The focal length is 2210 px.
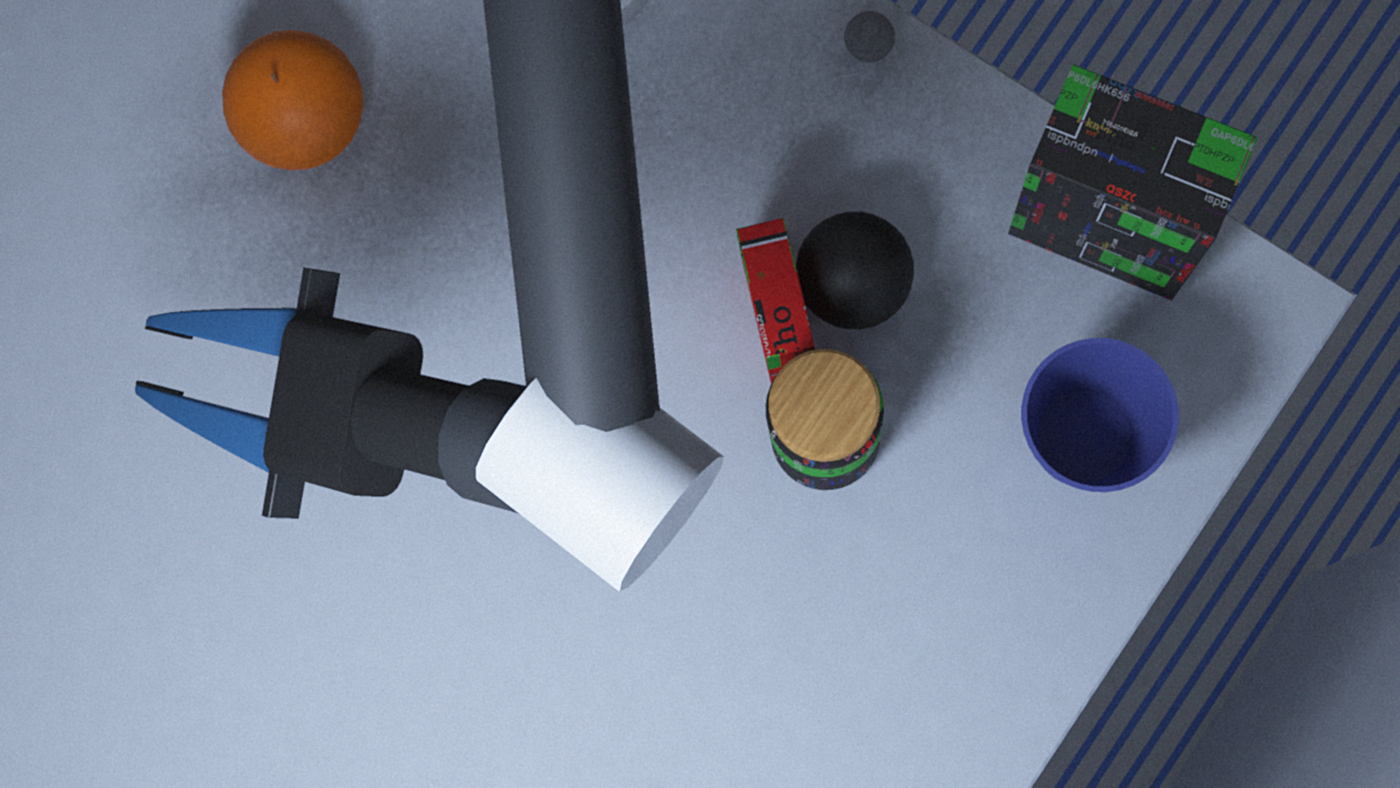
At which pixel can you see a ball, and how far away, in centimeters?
(855, 270), 120.7 centimeters

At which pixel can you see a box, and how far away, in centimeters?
[1129,183], 111.9 centimeters

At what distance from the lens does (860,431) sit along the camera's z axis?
1136mm

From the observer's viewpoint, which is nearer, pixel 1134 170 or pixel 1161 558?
pixel 1134 170

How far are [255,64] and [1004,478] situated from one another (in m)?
0.48

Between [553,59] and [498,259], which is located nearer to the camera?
[553,59]

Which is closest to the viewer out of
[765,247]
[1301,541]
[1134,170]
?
[1134,170]

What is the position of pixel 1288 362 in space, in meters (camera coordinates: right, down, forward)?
(0.333, -0.018, 1.250)

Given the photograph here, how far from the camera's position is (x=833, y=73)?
4.249ft

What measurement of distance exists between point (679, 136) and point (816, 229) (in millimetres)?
117

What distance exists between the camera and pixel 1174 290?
1.24m

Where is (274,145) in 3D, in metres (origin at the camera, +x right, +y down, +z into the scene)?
(-0.240, -0.140, 1.247)

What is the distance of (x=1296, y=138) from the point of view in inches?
84.17

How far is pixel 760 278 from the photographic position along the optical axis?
1.20 meters

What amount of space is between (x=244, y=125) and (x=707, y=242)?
272mm

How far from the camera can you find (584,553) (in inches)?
36.30

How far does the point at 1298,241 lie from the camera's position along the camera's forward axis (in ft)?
6.96

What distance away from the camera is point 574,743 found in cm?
124.0

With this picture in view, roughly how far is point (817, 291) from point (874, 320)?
0.120 ft
